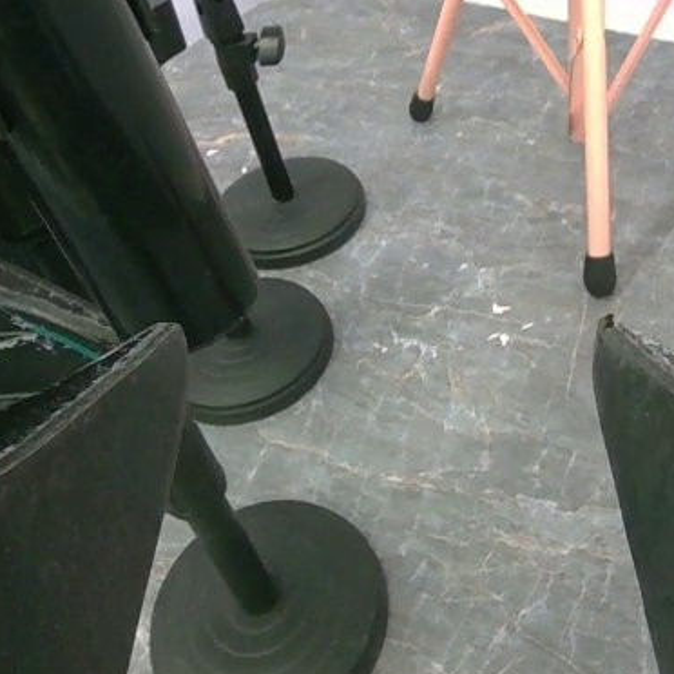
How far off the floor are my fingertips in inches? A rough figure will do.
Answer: Roughly 10 inches.
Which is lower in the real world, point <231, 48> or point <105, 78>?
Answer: Point <231, 48>.
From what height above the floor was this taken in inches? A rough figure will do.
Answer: Roughly 14 inches.
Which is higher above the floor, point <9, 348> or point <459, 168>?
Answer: Point <9, 348>.
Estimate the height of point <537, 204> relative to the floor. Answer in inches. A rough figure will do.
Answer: Roughly 0 inches.
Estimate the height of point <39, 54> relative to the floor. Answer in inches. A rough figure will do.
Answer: Roughly 12 inches.
